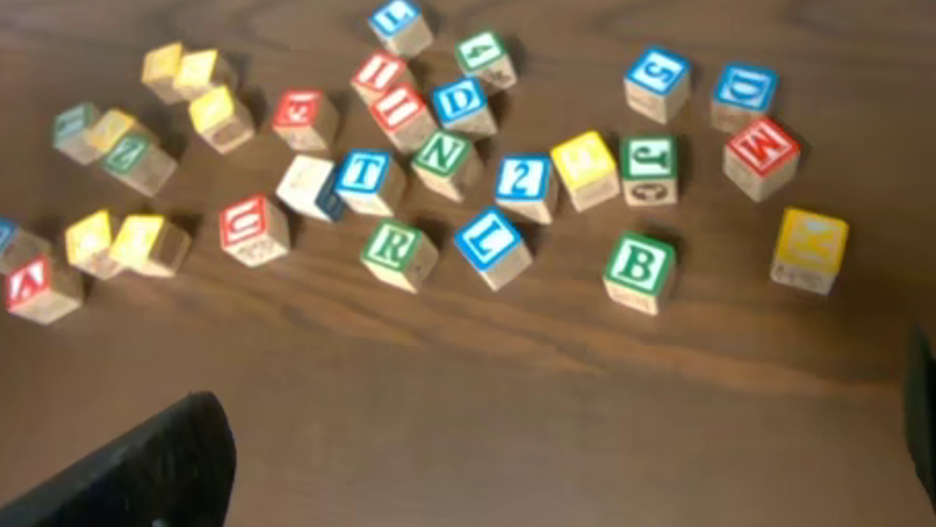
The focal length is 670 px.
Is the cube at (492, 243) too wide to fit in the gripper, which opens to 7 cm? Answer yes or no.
No
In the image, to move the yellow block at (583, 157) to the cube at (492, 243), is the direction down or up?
Down
